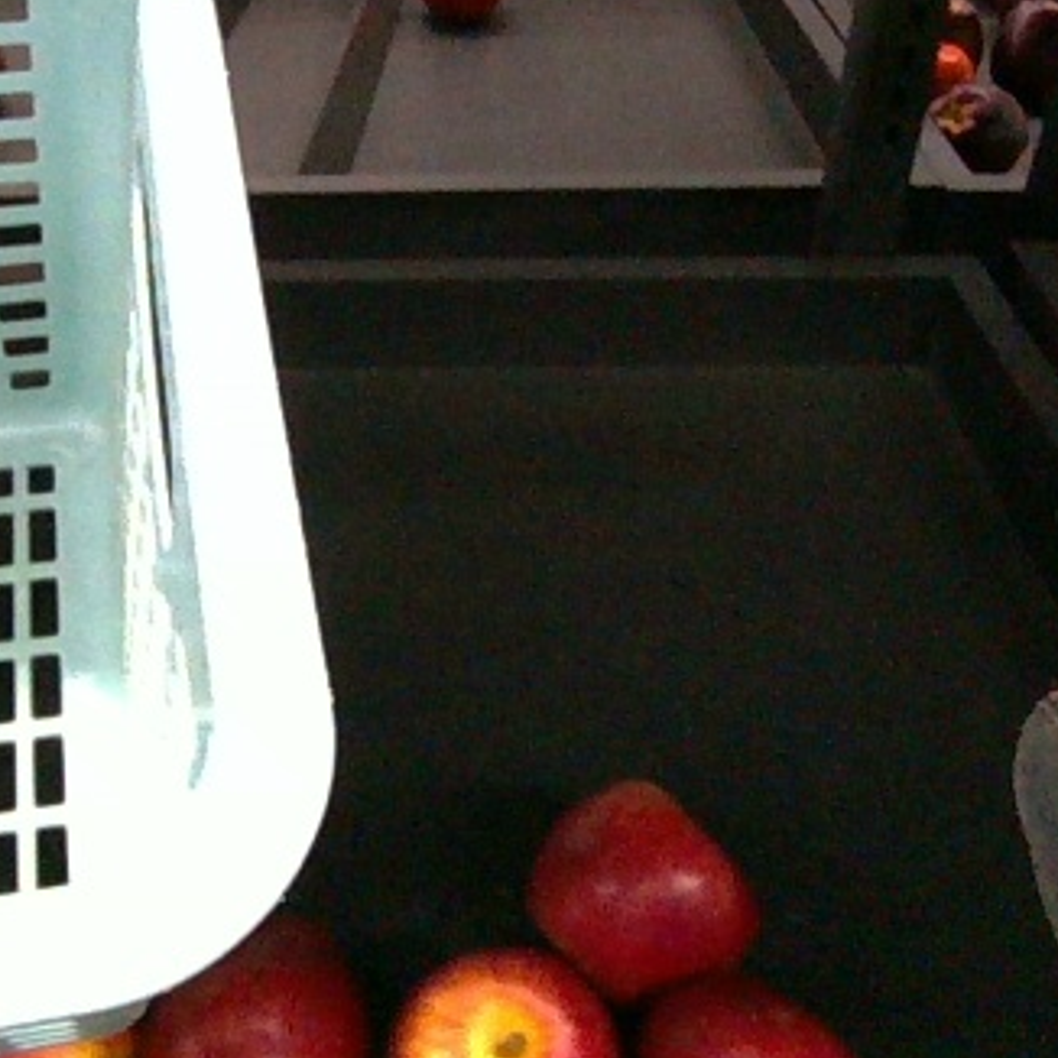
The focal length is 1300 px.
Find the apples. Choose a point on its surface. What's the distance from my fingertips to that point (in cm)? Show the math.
Where the fingertips would meet: pixel (482, 734), depth ≈ 10.0 cm
Apples: pixel (640, 884), depth ≈ 44.1 cm
Ahead = object depth − fingertip depth = 44.1 − 10.0 = 34.1 cm
Right of the fingertips ≈ 8.1 cm
Down from the fingertips ≈ 12.8 cm
Straight-line distance = √(ahead² + right² + down²) = √(34.1² + 8.1² + 12.8²) = 37.3 cm
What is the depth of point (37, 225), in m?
0.389
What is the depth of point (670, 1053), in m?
0.405
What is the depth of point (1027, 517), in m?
0.698
